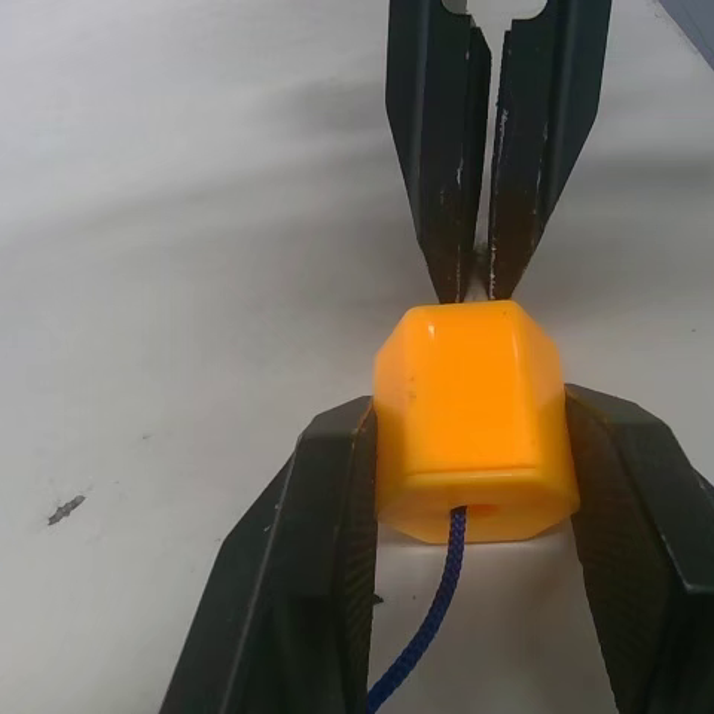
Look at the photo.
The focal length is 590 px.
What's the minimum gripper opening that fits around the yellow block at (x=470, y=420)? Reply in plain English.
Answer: roughly 2.8 cm
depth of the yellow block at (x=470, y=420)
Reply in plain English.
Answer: I'd estimate 8.2 cm.
